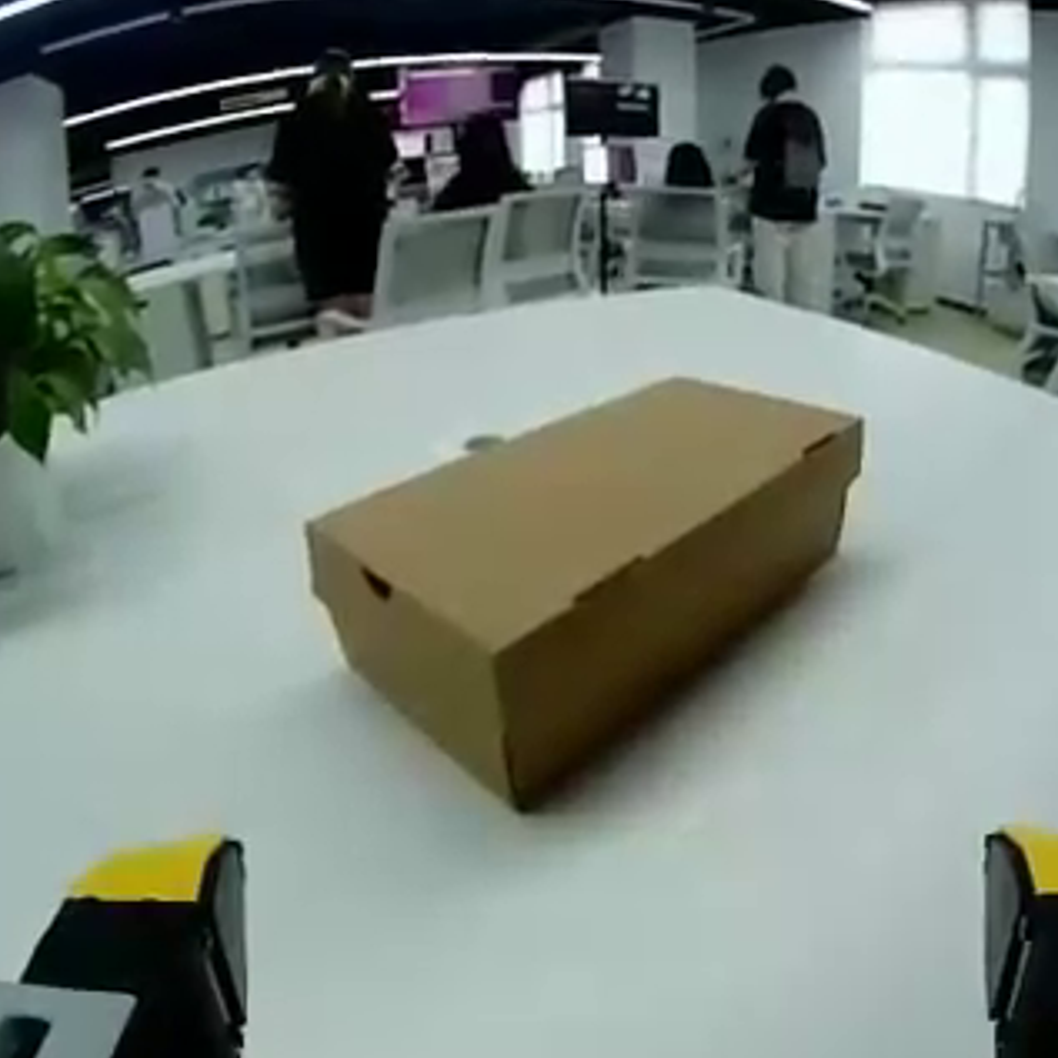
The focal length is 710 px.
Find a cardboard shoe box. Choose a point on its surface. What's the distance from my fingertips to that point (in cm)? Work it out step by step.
Where the fingertips would meet: at (605, 804), depth ≈ 12.4 cm
Cardboard shoe box: at (522, 592), depth ≈ 27.0 cm
Forward = object depth − fingertip depth = 27.0 − 12.4 = 14.6 cm
Right of the fingertips ≈ -3.5 cm
Down from the fingertips ≈ -2.7 cm
Straight-line distance = √(forward² + right² + down²) = √(14.6² + (-3.5)² + (-2.7)²) = 15.3 cm
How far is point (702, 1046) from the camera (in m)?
0.19
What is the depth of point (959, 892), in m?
0.24
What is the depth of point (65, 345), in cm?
44.4
